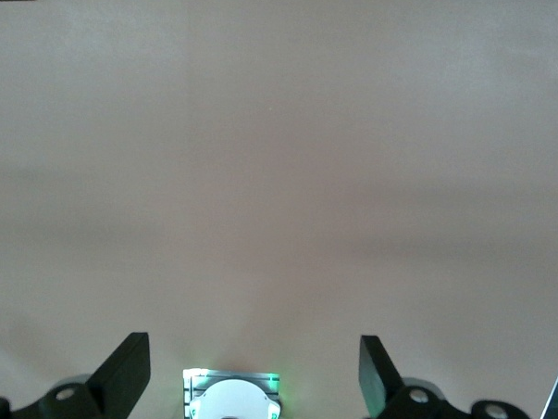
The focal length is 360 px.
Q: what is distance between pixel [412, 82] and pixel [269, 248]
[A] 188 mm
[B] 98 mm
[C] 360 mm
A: C
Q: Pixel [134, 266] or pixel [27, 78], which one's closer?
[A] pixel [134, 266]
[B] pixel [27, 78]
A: B
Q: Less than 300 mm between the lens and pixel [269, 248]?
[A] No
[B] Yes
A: A
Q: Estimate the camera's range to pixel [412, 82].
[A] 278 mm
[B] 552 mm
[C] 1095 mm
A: B
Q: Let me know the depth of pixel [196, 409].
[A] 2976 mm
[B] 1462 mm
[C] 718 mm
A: C
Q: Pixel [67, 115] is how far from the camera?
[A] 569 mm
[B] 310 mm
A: A
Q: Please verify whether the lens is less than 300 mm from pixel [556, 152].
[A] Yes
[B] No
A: B
